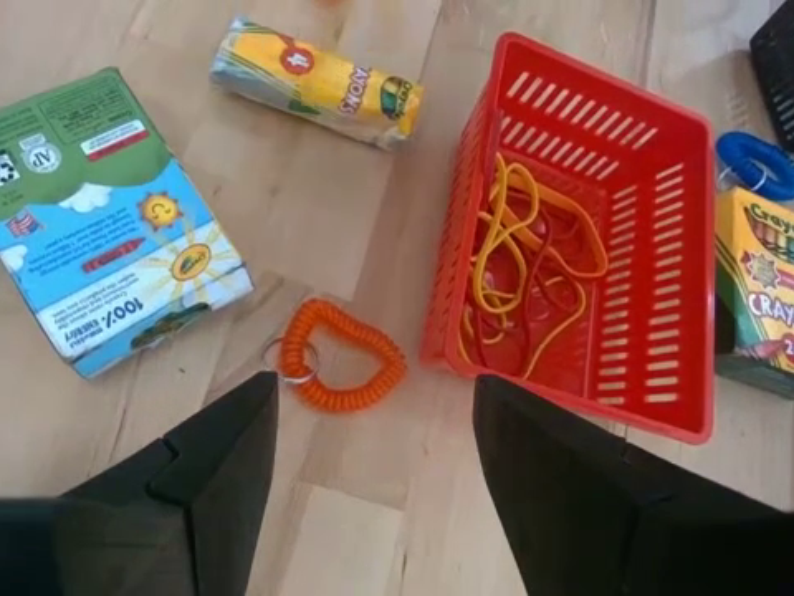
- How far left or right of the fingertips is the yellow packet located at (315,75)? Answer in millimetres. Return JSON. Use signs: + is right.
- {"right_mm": -19}
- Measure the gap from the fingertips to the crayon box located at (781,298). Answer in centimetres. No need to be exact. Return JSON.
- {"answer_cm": 28}
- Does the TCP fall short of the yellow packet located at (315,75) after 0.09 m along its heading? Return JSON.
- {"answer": true}
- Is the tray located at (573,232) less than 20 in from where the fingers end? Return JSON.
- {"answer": true}
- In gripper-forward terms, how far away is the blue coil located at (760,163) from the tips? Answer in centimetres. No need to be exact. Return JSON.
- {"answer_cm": 24}
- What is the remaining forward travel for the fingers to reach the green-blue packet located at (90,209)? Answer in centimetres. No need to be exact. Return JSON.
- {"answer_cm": 10}
